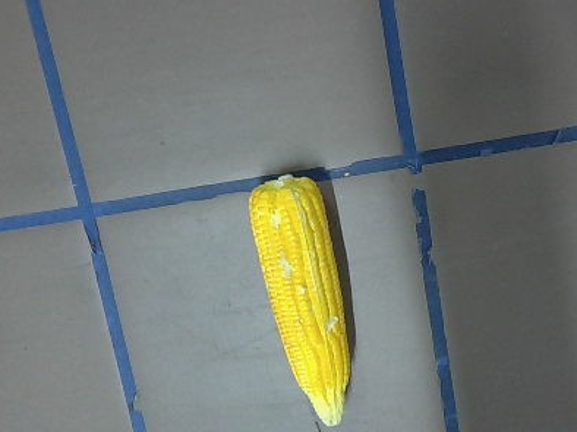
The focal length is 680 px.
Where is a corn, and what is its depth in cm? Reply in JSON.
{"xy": [287, 208], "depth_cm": 44.8}
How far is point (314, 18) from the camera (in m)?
0.46
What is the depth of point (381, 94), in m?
0.47
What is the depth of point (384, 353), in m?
0.52
